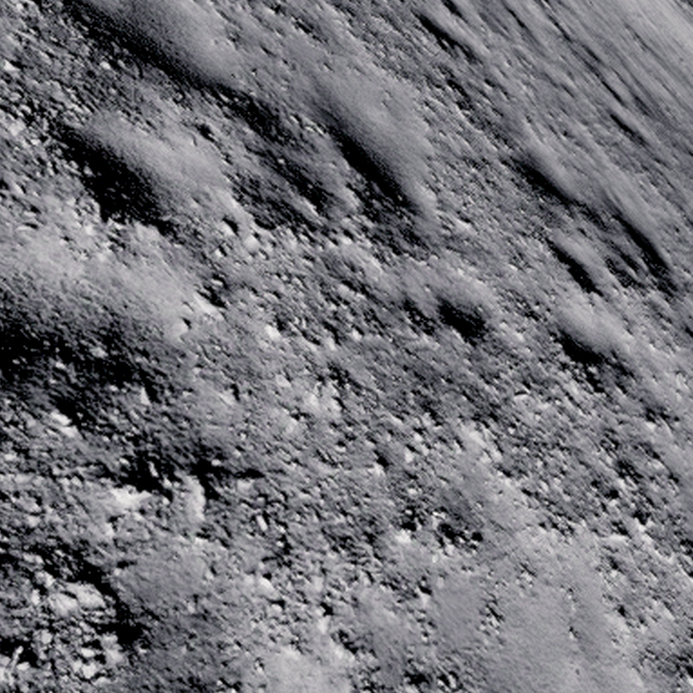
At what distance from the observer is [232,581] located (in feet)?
8.23

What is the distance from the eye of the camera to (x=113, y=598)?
7.46 ft

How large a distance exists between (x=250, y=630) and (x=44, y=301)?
1565mm

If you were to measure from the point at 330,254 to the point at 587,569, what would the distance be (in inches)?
98.3

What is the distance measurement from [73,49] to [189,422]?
7.34 feet

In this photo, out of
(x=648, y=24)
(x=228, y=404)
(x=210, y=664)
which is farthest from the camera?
(x=648, y=24)

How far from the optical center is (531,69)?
291 inches

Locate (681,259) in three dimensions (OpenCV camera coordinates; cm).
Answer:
(442, -114, 707)

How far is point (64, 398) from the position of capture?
2463 millimetres

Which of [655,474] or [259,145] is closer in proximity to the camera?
[259,145]

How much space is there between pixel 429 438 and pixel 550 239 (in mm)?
2919

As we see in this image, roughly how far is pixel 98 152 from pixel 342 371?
1.71m

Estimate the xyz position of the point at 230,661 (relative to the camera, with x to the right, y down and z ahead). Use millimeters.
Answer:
(-403, 1135, 2386)

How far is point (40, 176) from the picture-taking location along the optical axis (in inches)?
111

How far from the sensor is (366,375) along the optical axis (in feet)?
11.0

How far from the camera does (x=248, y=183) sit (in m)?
3.54

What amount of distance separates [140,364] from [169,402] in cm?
21

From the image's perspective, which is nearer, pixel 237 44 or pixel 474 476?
pixel 474 476

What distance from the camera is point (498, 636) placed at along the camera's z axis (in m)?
3.06

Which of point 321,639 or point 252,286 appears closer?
point 321,639

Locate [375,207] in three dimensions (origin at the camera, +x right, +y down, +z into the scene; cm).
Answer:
(22, -103, 412)

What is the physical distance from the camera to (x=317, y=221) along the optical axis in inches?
147

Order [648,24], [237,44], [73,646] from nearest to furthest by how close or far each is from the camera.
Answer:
[73,646], [237,44], [648,24]
